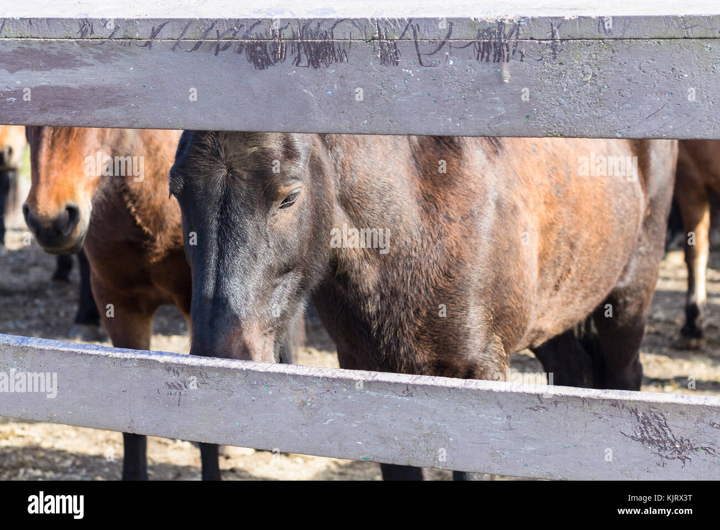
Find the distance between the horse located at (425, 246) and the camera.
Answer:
The depth is 8.9 feet.
